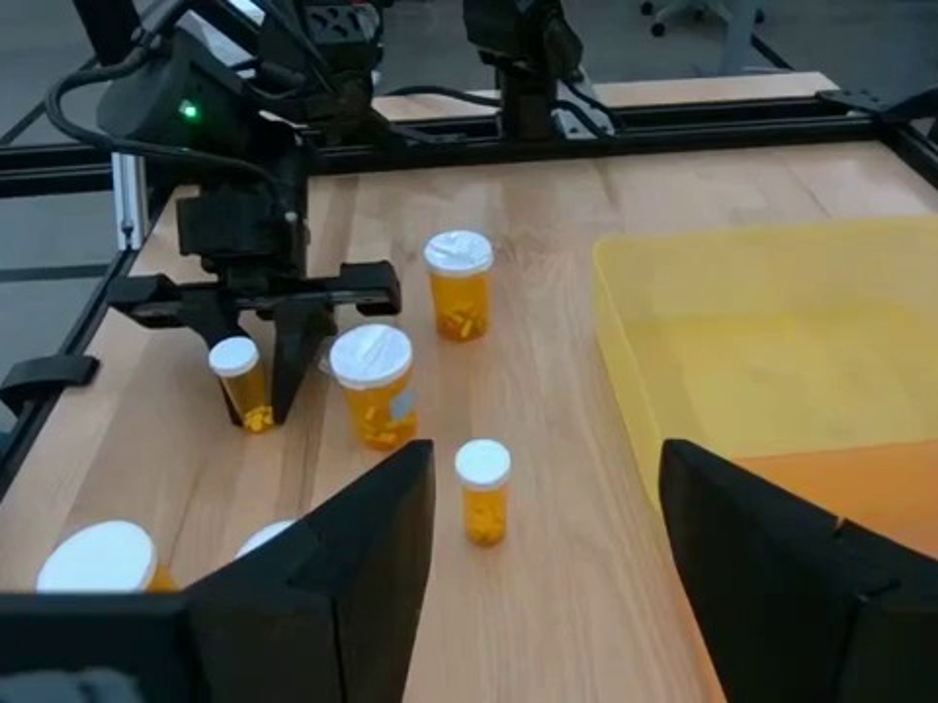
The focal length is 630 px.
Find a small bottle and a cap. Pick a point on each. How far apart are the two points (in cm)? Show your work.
Small bottle: at (458, 254), depth ≈ 41.4 cm
Cap: at (372, 352), depth ≈ 35.3 cm
Difference across the image ≈ 7.9 cm
Depth difference = 41.4 - 35.3 = 6.1 cm
Distance = √(difference across the image² + depth difference²) = √(7.9² + 6.1²) = 10.0 cm
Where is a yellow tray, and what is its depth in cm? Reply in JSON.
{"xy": [831, 334], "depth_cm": 44.3}
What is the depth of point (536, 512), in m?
0.352
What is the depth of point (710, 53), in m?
3.027
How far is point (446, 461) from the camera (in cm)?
37.8
